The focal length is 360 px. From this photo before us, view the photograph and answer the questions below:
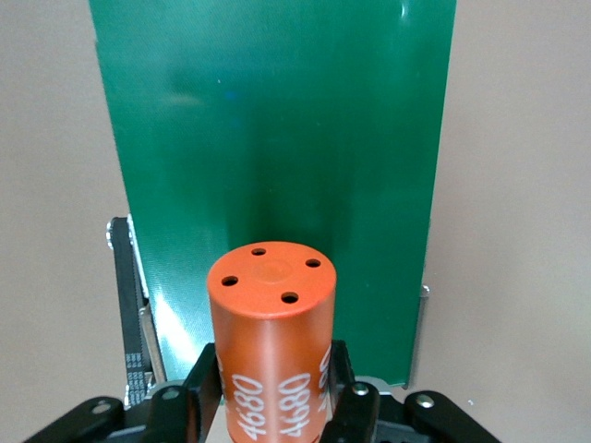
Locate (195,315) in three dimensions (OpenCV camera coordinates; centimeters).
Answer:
(-5.6, 4.9, 19.3)

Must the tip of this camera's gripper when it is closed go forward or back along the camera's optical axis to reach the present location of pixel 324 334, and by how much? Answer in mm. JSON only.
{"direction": "back", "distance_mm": 42}

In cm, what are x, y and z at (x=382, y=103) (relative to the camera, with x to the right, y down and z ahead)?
(3.8, -5.4, 15.9)

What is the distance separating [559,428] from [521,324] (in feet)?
0.514

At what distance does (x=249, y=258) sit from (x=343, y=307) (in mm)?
89

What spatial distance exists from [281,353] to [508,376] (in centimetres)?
31.9

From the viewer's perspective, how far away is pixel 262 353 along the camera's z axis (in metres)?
0.113

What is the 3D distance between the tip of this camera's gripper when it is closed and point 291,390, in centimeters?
4.4

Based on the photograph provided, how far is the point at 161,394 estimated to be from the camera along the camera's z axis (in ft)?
0.376

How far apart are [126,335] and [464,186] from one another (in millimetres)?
246

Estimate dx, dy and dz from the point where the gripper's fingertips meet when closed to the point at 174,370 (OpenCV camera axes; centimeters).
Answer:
(-6.2, 2.2, 4.2)

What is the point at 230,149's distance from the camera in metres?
0.162

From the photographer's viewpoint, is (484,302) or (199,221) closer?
(199,221)

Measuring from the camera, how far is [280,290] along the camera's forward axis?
116 mm

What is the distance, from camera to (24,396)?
0.288 meters

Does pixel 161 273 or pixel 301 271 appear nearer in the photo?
pixel 301 271

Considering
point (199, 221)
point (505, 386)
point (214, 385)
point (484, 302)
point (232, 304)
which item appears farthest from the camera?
point (505, 386)

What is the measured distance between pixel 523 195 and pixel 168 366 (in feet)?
0.890

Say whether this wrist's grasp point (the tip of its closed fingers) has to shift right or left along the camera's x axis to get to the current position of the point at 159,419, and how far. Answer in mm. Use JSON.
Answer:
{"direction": "left", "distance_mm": 28}

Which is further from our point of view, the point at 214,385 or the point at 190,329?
the point at 190,329

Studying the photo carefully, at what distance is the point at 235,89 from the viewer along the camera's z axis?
6.00 inches

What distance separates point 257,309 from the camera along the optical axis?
10.8cm

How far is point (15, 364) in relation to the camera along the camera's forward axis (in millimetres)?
276

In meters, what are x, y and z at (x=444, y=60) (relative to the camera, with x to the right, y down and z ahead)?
(0.063, -0.072, 0.154)

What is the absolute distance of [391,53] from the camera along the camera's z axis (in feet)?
0.498

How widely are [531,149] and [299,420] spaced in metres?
0.241

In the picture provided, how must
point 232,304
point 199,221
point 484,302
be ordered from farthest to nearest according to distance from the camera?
point 484,302 > point 199,221 > point 232,304
